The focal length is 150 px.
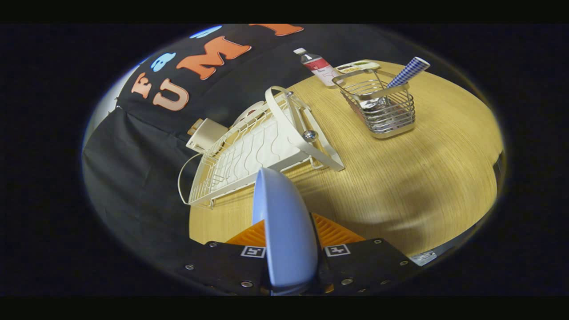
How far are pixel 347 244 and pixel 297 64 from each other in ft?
2.464

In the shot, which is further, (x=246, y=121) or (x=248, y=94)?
(x=248, y=94)

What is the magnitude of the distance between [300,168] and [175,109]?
93.2 cm

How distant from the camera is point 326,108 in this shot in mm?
318

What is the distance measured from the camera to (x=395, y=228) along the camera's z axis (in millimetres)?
135

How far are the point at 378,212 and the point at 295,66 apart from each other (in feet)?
2.362

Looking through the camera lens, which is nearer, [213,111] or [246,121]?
[246,121]

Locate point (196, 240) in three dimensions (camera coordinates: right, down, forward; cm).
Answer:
(-37.1, 34.4, 42.5)

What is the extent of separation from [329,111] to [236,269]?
34.7cm

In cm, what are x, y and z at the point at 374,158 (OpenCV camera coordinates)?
(13.3, -1.2, 19.7)

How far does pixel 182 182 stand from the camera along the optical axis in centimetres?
89.7

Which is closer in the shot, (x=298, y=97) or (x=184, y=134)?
(x=298, y=97)

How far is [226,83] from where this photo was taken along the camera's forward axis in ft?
1.919

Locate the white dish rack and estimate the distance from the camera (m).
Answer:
(249, 155), 0.414 m

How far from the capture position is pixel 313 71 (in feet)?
1.040

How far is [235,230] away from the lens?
0.321m

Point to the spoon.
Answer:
(407, 73)

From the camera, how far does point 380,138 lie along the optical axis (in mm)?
198

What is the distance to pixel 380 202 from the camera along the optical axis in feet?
0.541

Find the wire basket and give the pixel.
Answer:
(382,106)

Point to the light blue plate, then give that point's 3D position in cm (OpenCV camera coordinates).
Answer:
[284, 231], at (-0.2, 4.6, 8.0)
